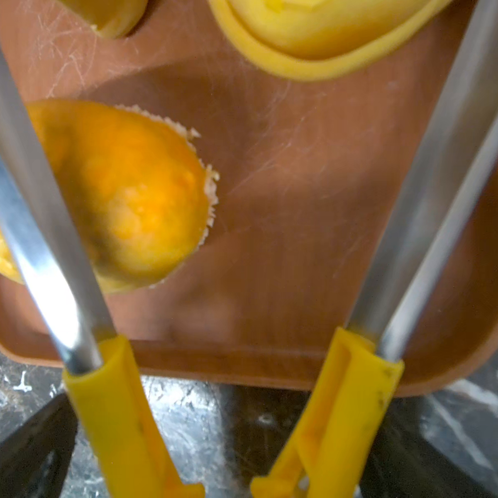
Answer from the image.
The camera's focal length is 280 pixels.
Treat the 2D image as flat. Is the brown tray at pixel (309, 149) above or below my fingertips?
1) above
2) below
1
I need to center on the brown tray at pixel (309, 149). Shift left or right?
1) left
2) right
2
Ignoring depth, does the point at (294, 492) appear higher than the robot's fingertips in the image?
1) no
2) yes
1
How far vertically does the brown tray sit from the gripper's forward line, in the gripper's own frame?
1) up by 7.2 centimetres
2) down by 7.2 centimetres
1
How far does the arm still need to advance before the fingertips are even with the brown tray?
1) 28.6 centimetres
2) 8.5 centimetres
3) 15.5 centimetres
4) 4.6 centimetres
4
